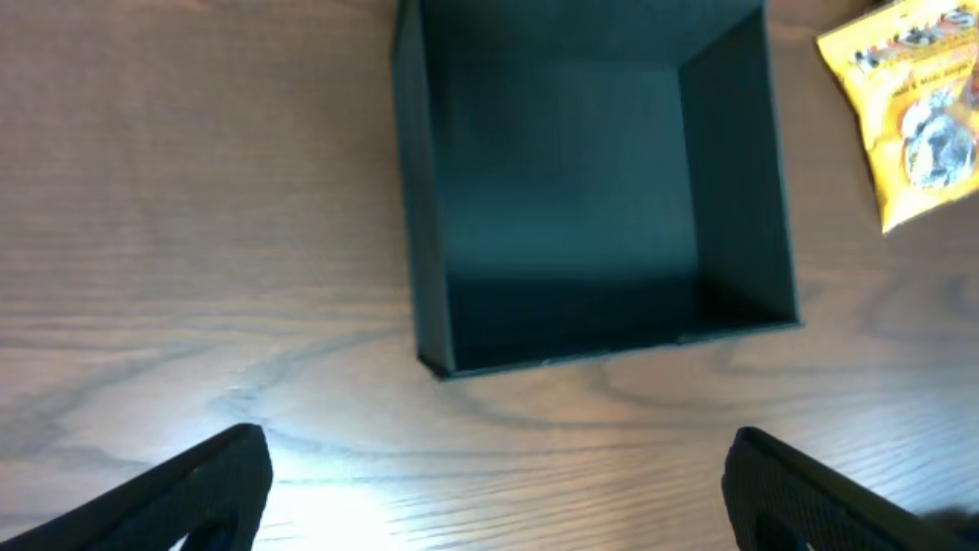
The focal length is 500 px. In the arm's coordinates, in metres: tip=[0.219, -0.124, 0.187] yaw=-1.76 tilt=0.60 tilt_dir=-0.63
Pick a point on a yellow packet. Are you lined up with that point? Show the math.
Yellow packet: pixel (898, 54)
Where the gripper would land if lowered vertically: (395, 360)
Error right in the picture ≈ 0.352 m
Error up in the picture ≈ 0.217 m
Picture right, in the arm's axes = (cos(yaw), sin(yaw)) = (cos(-1.76), sin(-1.76)) = (-0.188, -0.982)
Picture up, in the arm's axes = (-sin(yaw), cos(yaw)) = (0.982, -0.188)
Move = error right * picture right + error up * picture up = 0.352 * (-0.188, -0.982) + 0.217 * (0.982, -0.188) = (0.147, -0.386) m
New position = tip + move = (0.219, -0.124) + (0.147, -0.386) = (0.366, -0.510) m
Length of the move = sqrt(0.147^2 + (-0.386)^2) = 0.413 m
Lined up (within 0.02 m)? 0.413 >= 0.02, so no
